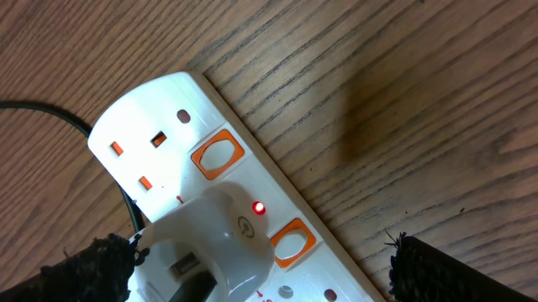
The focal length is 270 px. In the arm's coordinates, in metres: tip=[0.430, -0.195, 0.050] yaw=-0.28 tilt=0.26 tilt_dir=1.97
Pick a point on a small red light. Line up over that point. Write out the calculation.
Small red light: pixel (258, 208)
Spot straight below the gripper: (279, 208)
Offset right in the image ≈ -0.009 m
Offset up in the image ≈ 0.000 m
Image right, in the arm's axes = (cos(yaw), sin(yaw)) = (cos(-0.28), sin(-0.28)) = (0.961, -0.276)
Image up, in the arm's axes = (-sin(yaw), cos(yaw)) = (0.276, 0.961)
Move = offset right · image right + offset up · image up = -0.009 · (0.961, -0.276) + 0.000 · (0.276, 0.961) = (-0.009, 0.002) m
Goal = tip + move = (0.430, -0.195) + (-0.009, 0.002) = (0.421, -0.193) m
Length of the move = √((-0.009)² + 0.002²) = 0.009 m
Lined up to begin with (within 0.02 m)? 0.009 < 0.02, so yes
